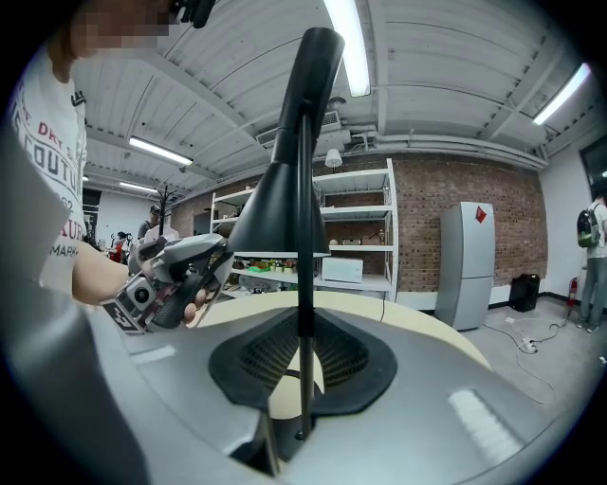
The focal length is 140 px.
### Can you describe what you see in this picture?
A fisheye view shows a black cone-shaped object with a long dark rod in front of me, a person in a white printed shirt holding a device on the left, and white shelves, a brick wall and a silver fridge-like cabinet behind.

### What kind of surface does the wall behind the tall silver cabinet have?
It has a reddish-brown brick pattern.

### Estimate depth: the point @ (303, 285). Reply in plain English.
11 centimeters.

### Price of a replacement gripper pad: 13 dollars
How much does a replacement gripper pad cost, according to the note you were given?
13 dollars

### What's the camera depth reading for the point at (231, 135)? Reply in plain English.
Maybe 203 centimeters.

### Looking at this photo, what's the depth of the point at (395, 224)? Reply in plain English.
It's about 131 centimeters away.

